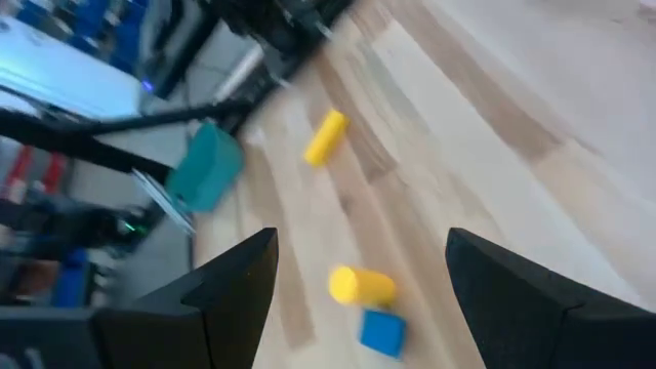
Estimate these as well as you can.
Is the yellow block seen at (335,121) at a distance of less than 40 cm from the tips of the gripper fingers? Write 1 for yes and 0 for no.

1

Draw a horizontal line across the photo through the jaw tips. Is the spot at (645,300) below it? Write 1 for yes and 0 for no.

1

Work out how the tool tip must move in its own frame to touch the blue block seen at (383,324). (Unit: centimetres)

right 3.4, down 15.5 and forward 13.0

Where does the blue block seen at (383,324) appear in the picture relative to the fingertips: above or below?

below

